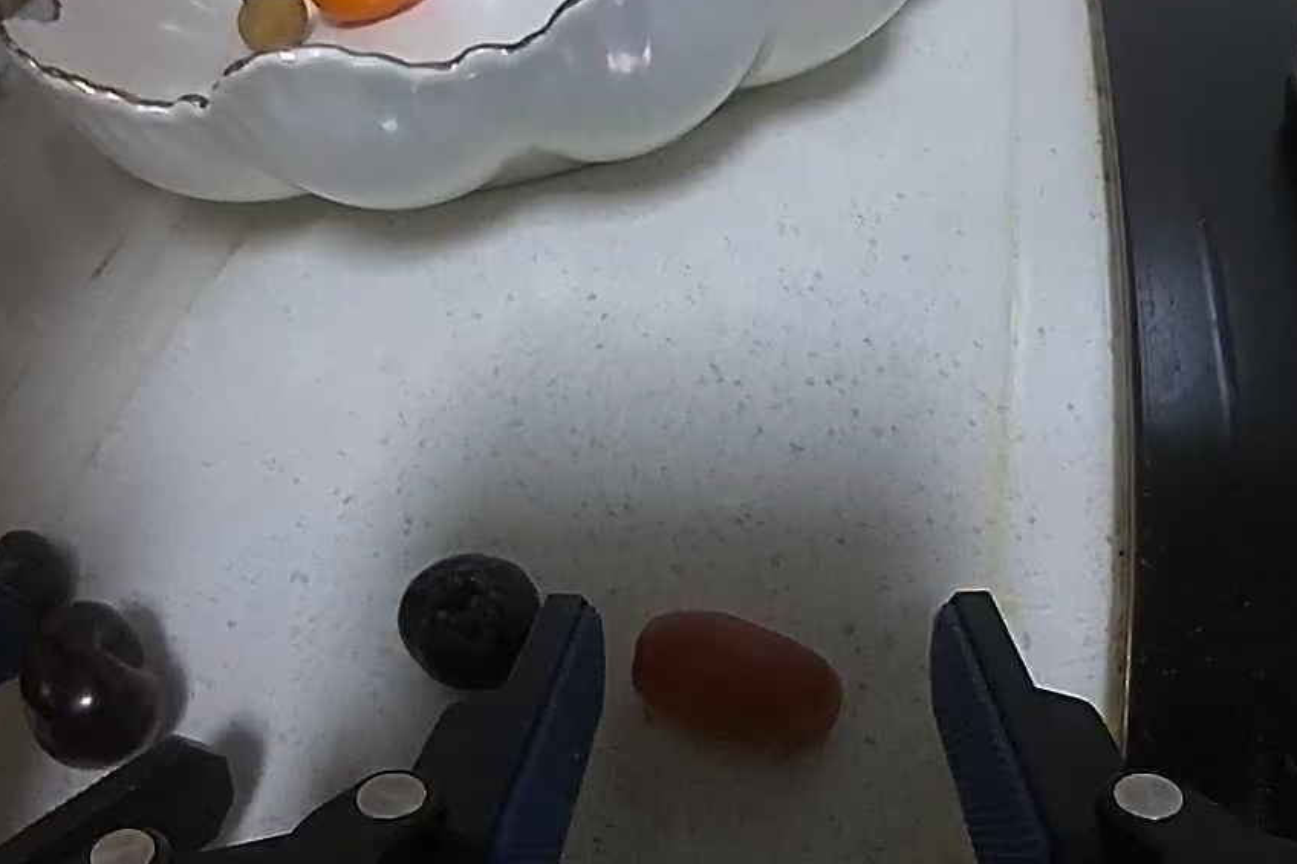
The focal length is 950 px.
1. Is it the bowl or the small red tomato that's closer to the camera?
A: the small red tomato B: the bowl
A
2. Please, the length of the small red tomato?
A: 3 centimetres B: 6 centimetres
A
